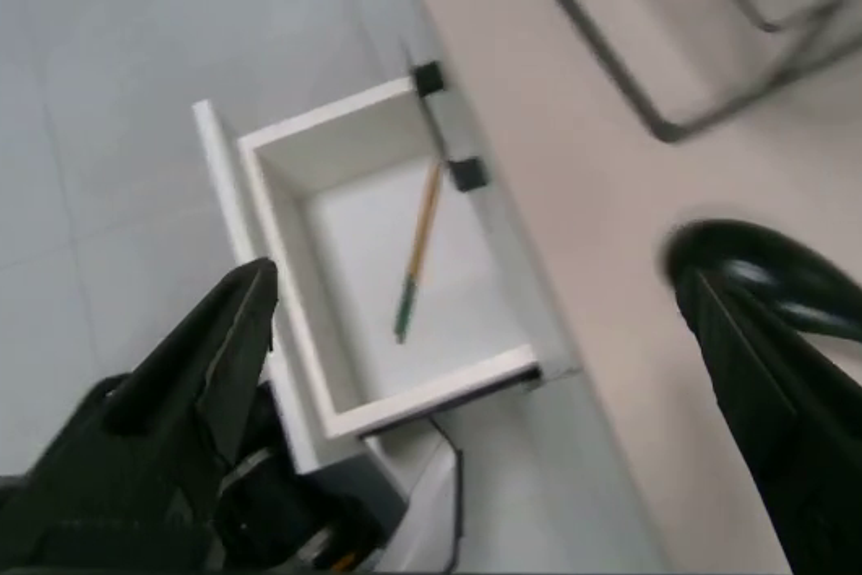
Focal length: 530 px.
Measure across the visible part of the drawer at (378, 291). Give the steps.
True span ≈ 32.1 cm
Endpoints: (322, 108), (416, 414)
Span in the image = √((416 − 322)² + (414 − 108)²) = 320 px
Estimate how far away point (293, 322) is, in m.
0.52
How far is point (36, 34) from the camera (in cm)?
126.3
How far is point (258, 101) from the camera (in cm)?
113.4
